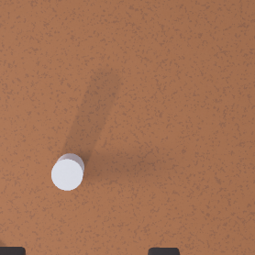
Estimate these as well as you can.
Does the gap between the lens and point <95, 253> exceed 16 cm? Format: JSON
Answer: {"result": true}
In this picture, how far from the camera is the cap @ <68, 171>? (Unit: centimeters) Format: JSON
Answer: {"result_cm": 26.5}
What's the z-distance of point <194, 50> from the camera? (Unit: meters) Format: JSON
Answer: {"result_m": 0.296}
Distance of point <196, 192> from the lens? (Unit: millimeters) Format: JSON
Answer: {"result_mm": 301}
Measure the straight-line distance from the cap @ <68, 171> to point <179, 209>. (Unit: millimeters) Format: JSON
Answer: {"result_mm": 78}
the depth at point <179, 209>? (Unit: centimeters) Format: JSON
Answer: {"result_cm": 30.1}
